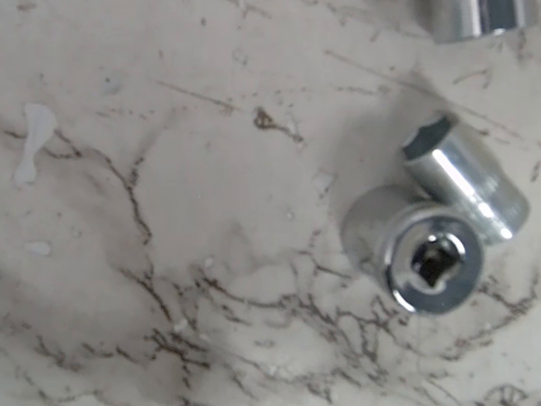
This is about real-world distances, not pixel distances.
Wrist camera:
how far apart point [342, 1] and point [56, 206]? 72 millimetres
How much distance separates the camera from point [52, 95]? 95 millimetres
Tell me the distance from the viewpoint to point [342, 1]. 105 millimetres
